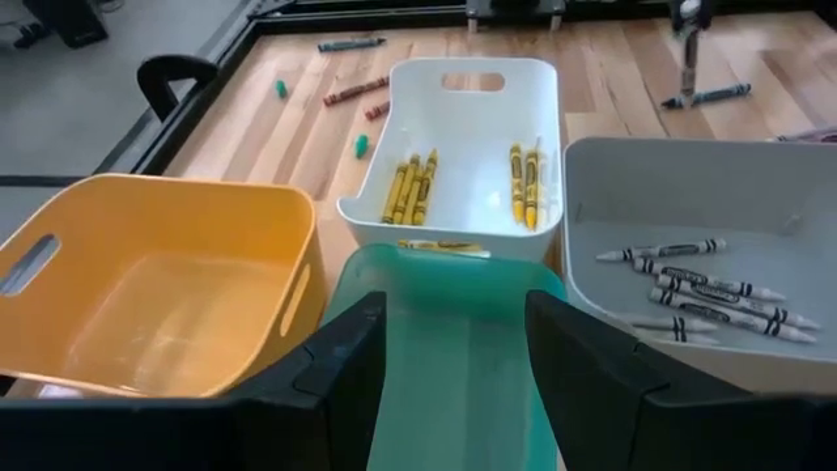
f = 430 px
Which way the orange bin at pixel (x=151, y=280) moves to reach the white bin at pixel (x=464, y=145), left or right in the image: right.
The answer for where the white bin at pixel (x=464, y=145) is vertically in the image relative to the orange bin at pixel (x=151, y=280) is up.
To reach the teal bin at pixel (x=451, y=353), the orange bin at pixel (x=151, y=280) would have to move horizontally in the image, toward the right.
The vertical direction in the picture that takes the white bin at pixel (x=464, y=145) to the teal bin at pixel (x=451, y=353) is down.
